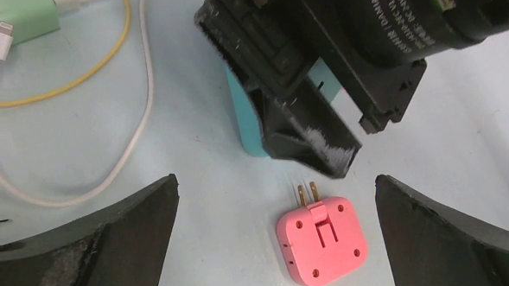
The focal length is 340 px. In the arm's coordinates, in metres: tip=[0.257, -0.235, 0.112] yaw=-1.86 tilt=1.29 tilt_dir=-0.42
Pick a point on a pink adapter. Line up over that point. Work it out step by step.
Pink adapter: at (321, 238)
Spot straight below the gripper: (214, 220)
Offset right in the picture ~ 0.077 m
Offset up in the picture ~ -0.010 m
Picture right, in the arm's axes = (cos(yaw), sin(yaw)) = (cos(-1.86), sin(-1.86)) = (-0.285, -0.958)
Picture up, in the arm's axes = (-sin(yaw), cos(yaw)) = (0.958, -0.285)
Move = offset right * picture right + offset up * picture up = 0.077 * (-0.285, -0.958) + (-0.010) * (0.958, -0.285) = (-0.032, -0.071) m
New position = tip + move = (0.257, -0.235) + (-0.032, -0.071) = (0.225, -0.306) m
Length of the move = sqrt((-0.032)**2 + (-0.071)**2) = 0.078 m
Lined up to begin with (within 0.02 m)? 0.078 >= 0.02, so no
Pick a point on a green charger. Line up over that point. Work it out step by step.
Green charger: at (28, 8)
Spot straight below the gripper: (214, 220)
Offset right in the picture ~ -0.130 m
Offset up in the picture ~ 0.111 m
Picture right, in the arm's axes = (cos(yaw), sin(yaw)) = (cos(-1.86), sin(-1.86)) = (-0.285, -0.958)
Picture up, in the arm's axes = (-sin(yaw), cos(yaw)) = (0.958, -0.285)
Move = offset right * picture right + offset up * picture up = -0.130 * (-0.285, -0.958) + 0.111 * (0.958, -0.285) = (0.143, 0.093) m
New position = tip + move = (0.257, -0.235) + (0.143, 0.093) = (0.400, -0.142) m
Length of the move = sqrt(0.143**2 + 0.093**2) = 0.171 m
Lined up to begin with (within 0.02 m)? 0.171 >= 0.02, so no
